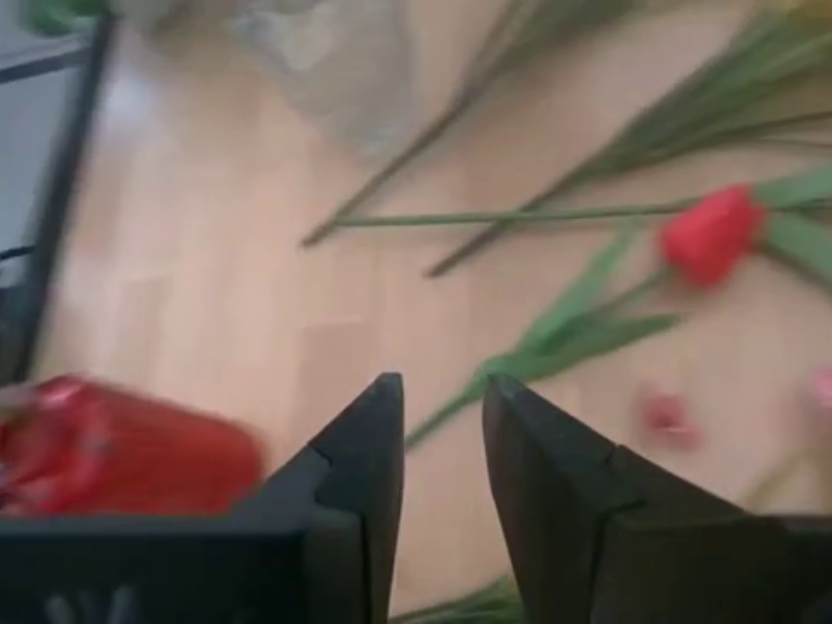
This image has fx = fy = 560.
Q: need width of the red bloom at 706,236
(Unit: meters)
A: 0.041
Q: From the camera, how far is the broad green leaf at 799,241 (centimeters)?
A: 24.6
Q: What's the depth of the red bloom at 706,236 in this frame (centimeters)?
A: 23.2
